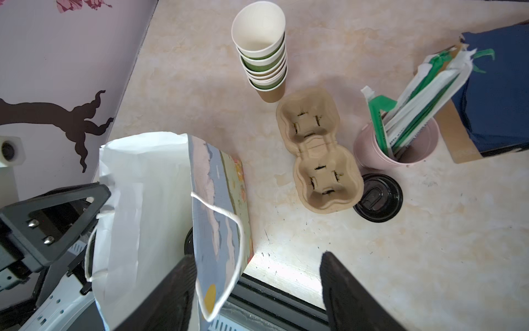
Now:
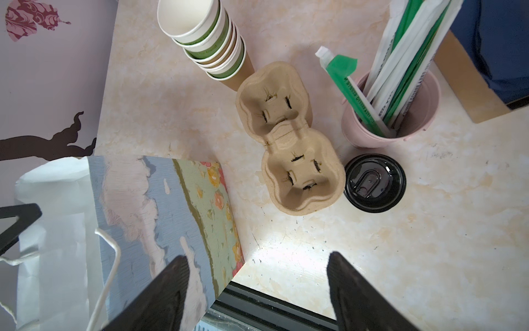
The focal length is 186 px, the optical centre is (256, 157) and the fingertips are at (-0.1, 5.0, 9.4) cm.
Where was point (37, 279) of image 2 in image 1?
[110, 233]
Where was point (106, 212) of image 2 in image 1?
[194, 181]
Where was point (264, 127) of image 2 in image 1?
[295, 137]
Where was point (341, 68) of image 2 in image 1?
[382, 105]
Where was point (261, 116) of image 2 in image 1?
[293, 127]
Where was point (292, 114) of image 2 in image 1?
[319, 130]
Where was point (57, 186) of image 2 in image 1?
[127, 156]
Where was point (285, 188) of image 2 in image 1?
[310, 190]
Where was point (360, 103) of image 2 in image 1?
[382, 132]
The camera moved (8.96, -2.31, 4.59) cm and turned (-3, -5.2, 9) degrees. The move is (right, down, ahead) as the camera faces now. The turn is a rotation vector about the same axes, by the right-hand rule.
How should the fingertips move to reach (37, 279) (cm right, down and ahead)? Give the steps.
Same point in image 1: (110, 233)
Lens distortion: small
Without the rotation = (110, 233) rotated by (3, 5.2, -9) degrees = (150, 236)
Parallax in x = 150 - 37 = 113 px
Pixels from centre = 150 - 256 = -106 px
Depth = (focal length × move right - pixels from centre × move ahead) / parallax = (186 × 8.96 - (-106) × 4.59) / 113 = (1666.56 - (-486.54)) / 113 = 2153.1 / 113 = 19.1 cm
Right of the camera ≈ -22.6 cm
Down from the camera ≈ 11.8 cm
Offset = (right, down, depth) - fingertips = (-22.6, 11.8, 19.1) - (-0.1, 5.0, 9.4) = (-22.5, 6.8, 9.7) cm
Would the fingertips close on that exact spot? no
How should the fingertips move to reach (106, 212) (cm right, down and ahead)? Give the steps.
Same point in image 1: (194, 181)
Lens distortion: small
Without the rotation = (194, 181) rotated by (3, 5.2, -9) degrees = (216, 179)
Parallax in x = 216 - 106 = 110 px
Pixels from centre = 216 - 256 = -40 px
Depth = (focal length × move right - pixels from centre × move ahead) / parallax = (186 × 8.96 - (-40) × 4.59) / 110 = (1666.56 - (-183.6)) / 110 = 1850.16 / 110 = 16.8 cm
Right of the camera ≈ -13.6 cm
Down from the camera ≈ 4.7 cm
Offset = (right, down, depth) - fingertips = (-13.6, 4.7, 16.8) - (-0.1, 5.0, 9.4) = (-13.5, -0.3, 7.4) cm
Would the fingertips close on that exact spot? no
